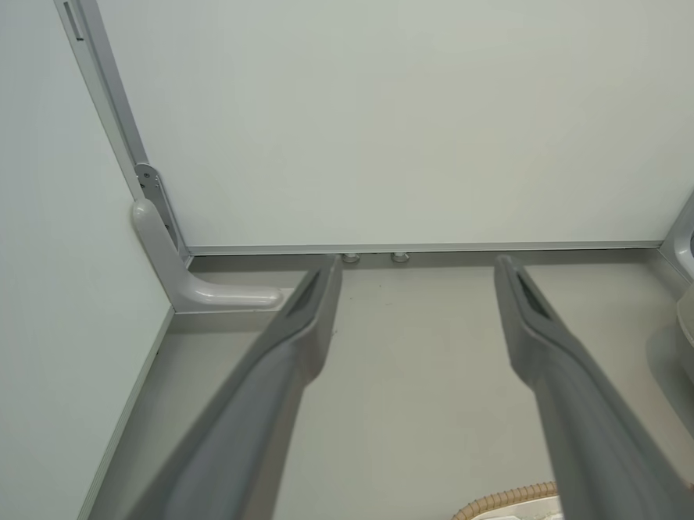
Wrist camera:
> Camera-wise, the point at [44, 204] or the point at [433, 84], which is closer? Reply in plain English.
The point at [44, 204].
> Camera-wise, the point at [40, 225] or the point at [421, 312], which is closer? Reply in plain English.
The point at [40, 225].
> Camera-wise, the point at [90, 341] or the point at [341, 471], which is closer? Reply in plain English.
The point at [90, 341].
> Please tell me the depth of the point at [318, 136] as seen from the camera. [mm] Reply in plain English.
Depth: 566 millimetres.
